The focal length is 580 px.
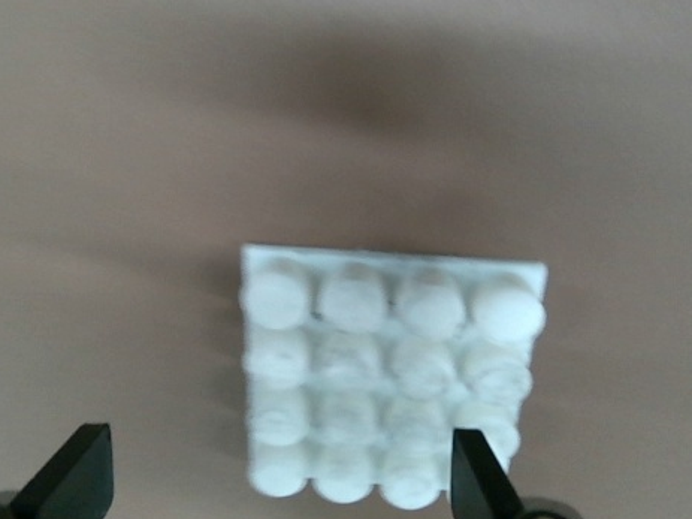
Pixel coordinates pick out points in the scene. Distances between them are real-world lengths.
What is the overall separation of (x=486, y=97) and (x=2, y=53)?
0.198 m

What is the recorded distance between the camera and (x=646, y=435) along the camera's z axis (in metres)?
0.286

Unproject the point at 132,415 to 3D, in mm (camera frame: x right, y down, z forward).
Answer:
(-113, 82, 306)

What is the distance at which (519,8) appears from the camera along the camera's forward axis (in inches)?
8.22

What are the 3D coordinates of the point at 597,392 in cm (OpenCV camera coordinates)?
(11.8, 6.2, 27.8)

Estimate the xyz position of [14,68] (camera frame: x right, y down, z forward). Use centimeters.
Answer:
(-13.8, -8.0, 23.1)

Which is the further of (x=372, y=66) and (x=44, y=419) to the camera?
(x=44, y=419)

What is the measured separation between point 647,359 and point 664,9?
0.150m

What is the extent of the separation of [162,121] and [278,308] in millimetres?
92

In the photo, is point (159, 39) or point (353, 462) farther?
point (353, 462)

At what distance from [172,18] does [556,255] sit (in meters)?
0.185

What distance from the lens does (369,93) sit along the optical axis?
0.741 ft

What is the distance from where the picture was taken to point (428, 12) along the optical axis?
0.694 feet

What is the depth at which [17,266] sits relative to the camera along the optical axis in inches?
10.69

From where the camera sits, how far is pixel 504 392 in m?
0.259

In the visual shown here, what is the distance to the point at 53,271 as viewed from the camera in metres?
0.271

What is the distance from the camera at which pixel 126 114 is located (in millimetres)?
236

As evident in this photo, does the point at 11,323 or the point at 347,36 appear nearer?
the point at 347,36

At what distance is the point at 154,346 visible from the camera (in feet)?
0.938

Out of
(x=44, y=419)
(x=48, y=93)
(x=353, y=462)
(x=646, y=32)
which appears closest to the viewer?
(x=646, y=32)

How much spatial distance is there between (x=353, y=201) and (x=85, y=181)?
4.68 inches

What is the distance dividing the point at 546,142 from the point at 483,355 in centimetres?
9.4

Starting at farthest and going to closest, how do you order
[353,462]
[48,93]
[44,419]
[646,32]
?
[44,419] → [353,462] → [48,93] → [646,32]
